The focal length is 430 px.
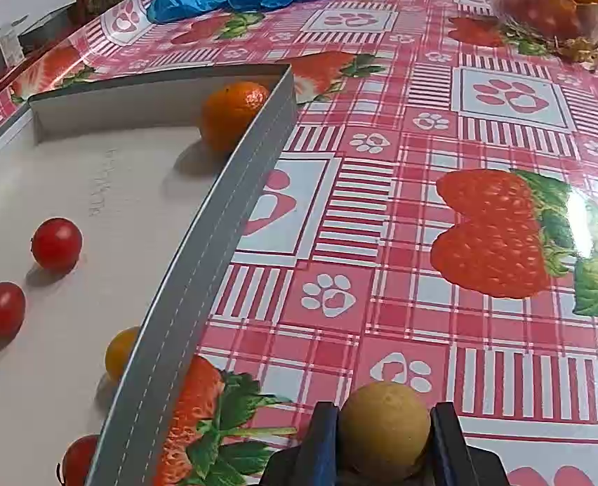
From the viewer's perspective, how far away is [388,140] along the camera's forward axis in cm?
21.4

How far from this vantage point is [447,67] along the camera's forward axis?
0.27 meters

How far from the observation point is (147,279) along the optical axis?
0.556ft

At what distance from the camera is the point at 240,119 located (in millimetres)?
195

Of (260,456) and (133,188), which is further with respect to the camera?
(133,188)

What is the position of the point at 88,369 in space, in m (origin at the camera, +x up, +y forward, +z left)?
(-0.043, 0.145, 0.081)

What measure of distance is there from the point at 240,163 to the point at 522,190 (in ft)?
0.41

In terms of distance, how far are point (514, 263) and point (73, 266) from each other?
19.0 cm

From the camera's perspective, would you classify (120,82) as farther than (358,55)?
No

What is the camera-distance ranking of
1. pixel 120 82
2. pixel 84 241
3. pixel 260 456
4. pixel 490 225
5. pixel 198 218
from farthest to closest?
pixel 120 82, pixel 84 241, pixel 490 225, pixel 198 218, pixel 260 456

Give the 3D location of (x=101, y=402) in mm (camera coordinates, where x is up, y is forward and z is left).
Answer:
(-53, 135, 73)

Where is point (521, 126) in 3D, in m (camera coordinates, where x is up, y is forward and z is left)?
(0.070, 0.216, -0.121)

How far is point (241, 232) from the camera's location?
0.598 ft

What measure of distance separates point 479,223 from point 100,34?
0.40 m

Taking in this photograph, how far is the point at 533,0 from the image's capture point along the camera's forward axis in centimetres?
28.1

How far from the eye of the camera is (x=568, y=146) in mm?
200

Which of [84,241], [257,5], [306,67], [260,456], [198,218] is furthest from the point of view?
[257,5]

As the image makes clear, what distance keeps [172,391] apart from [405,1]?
41.9cm

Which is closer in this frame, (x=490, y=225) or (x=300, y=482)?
(x=300, y=482)

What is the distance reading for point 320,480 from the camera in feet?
0.28

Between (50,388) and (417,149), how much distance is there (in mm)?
196

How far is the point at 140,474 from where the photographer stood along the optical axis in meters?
0.11
